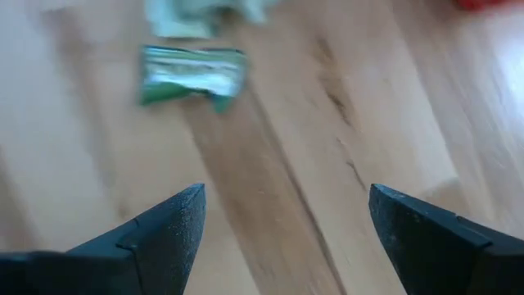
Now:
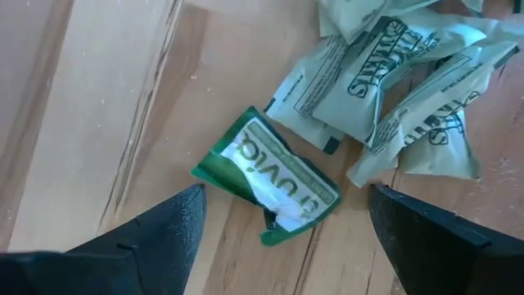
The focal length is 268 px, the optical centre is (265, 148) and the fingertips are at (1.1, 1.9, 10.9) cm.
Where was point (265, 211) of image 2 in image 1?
[205, 93]
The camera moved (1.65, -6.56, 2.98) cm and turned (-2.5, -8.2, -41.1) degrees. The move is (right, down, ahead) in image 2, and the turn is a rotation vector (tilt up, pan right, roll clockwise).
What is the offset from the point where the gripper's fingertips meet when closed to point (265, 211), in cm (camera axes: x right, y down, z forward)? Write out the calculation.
Same point in image 1: (205, 93)
Lens distortion: small
Corrected for the turn = (205, 93) rotated by (2.5, 8.2, 41.1) degrees = (295, 69)
Parallax in y = 69 − 211 = -142 px
Pixels from centre = 69 − 148 = -79 px
Depth = (focal length × move down − pixels from centre × move ahead) / parallax = (268 × (-6.56) − (-79) × 2.98) / (-142) = (-1758.08 − (-235.42)) / (-142) = -1522.66 / (-142) = 10.7 cm
Right of the camera = (x − centre x) × depth / focal length = (265 − 265) × 10.7 / 268 = 0.0 cm
Down from the camera = (y − centre y) × depth / focal length = (211 − 148) × 10.7 / 268 = 2.5 cm
Offset = (right, down, depth) − fingertips = (0.0, 2.5, 10.7) − (1.1, 1.9, 10.9) = (-1.1, 0.6, -0.2) cm
Is that point where the fingertips would close? yes
